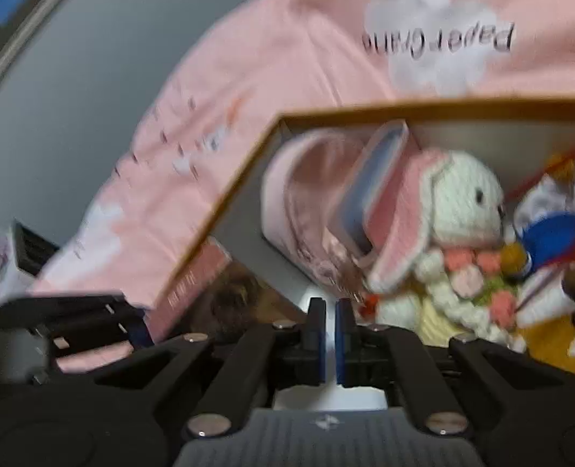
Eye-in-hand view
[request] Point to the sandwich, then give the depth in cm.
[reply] I don't see the sandwich anywhere in the frame.
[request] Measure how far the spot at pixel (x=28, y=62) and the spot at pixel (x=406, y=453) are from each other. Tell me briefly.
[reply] It's about 128.1 cm.
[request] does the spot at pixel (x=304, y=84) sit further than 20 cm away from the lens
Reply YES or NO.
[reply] YES
